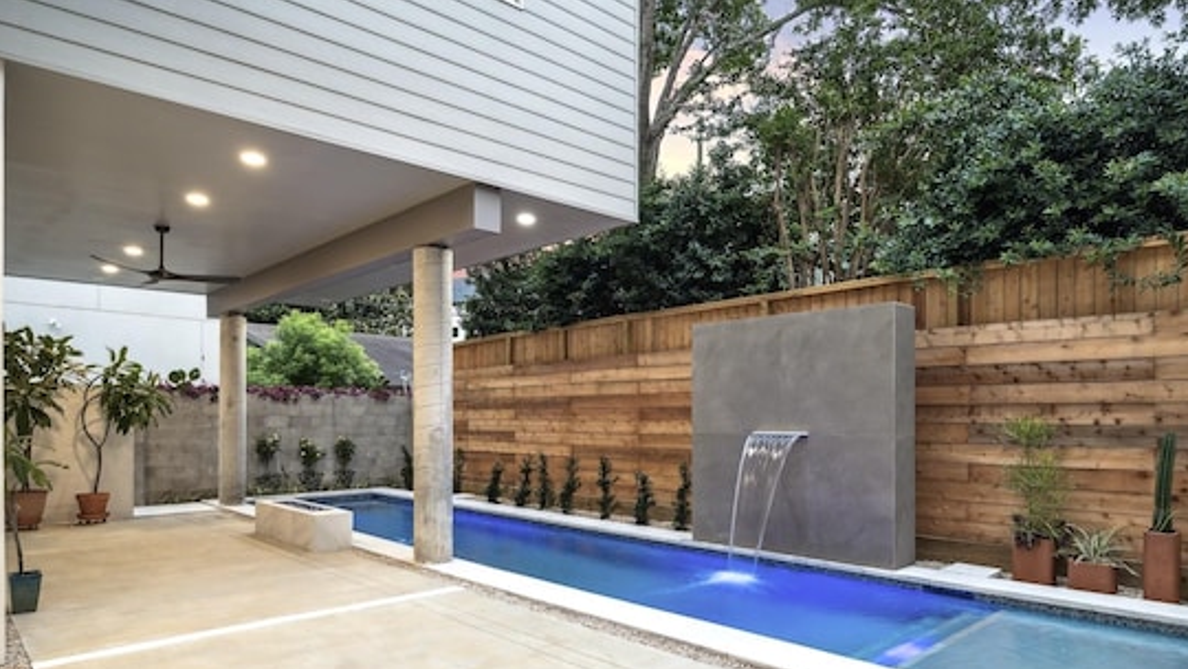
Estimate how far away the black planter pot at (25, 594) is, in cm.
479.7
